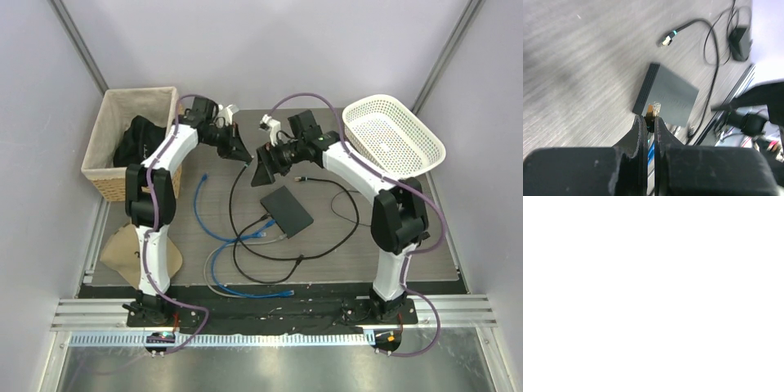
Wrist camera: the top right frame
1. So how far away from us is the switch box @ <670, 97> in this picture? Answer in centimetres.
32.1cm
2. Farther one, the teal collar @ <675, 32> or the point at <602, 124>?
The teal collar @ <675, 32>
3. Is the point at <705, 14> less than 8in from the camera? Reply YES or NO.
NO
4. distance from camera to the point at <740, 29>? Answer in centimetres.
47.3cm
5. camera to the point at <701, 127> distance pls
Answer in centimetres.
50.9cm
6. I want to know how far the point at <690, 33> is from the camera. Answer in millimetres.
356mm
